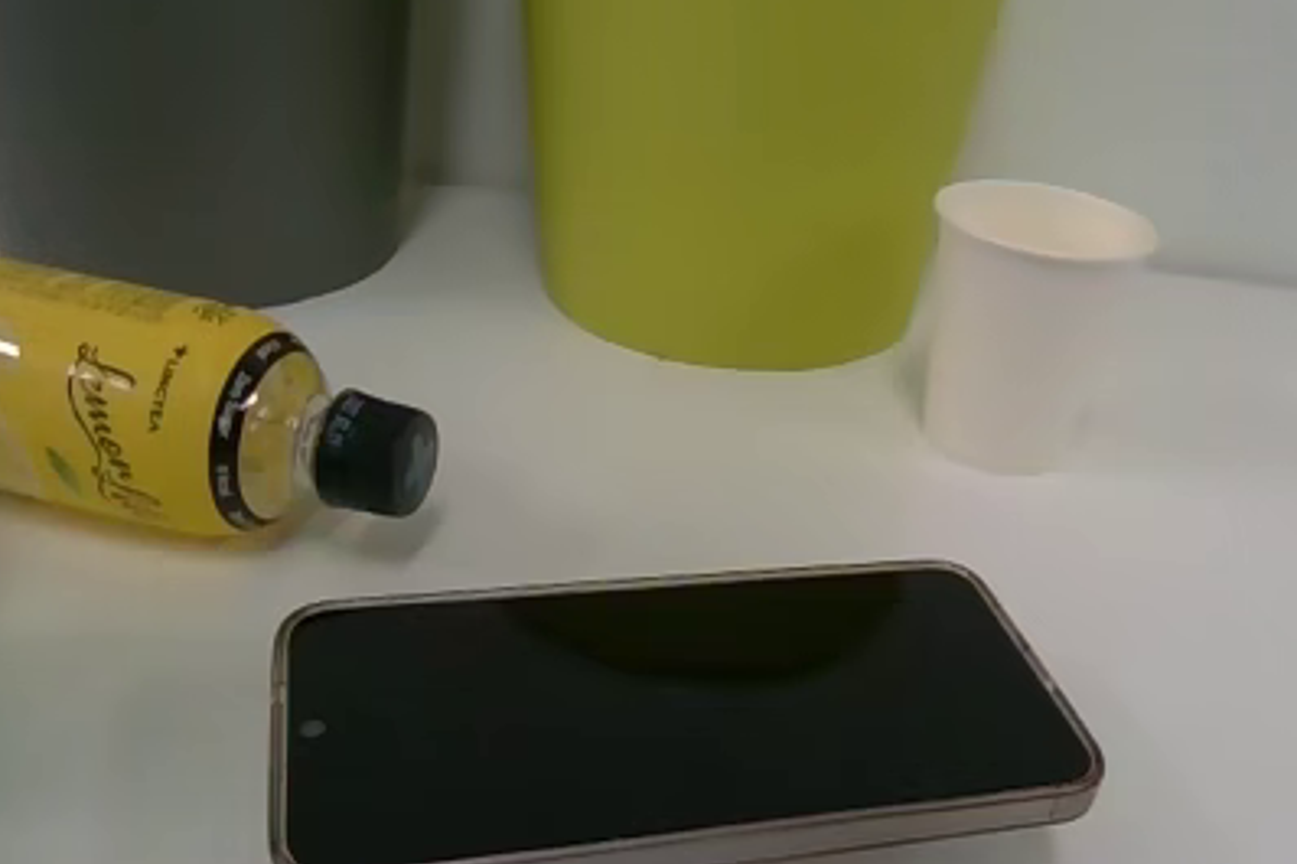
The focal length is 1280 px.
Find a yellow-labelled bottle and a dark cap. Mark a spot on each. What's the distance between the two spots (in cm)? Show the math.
Yellow-labelled bottle: at (125, 402), depth: about 32.0 cm
Dark cap: at (363, 454), depth: about 33.1 cm
Offset in the image plane: about 5.8 cm
Depth offset = 33.1 - 32.0 = 1.1 cm
Distance = sqrt(offset in the image plane^2 + depth offset^2) = sqrt(5.8^2 + 1.1^2) = 5.9 cm
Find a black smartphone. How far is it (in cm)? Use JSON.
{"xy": [402, 751], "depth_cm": 24.2}
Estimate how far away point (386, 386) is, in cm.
44.7
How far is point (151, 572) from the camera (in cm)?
34.5
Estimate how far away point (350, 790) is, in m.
0.232
